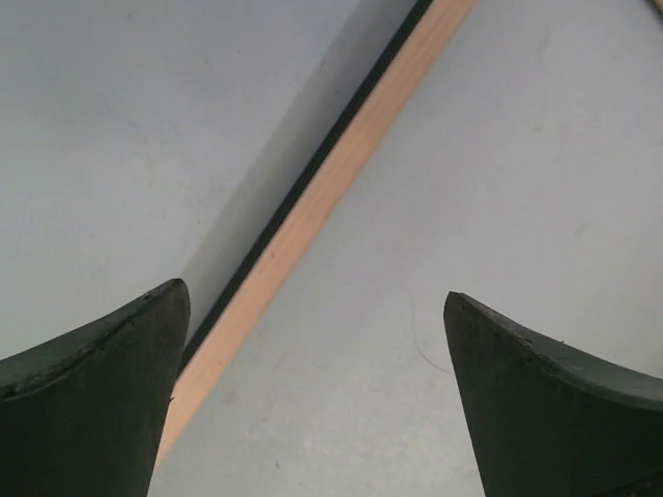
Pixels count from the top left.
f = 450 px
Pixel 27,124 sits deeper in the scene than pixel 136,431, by 6.1 cm.
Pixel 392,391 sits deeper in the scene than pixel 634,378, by 17.7 cm.
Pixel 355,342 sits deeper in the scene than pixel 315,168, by 3.5 cm.
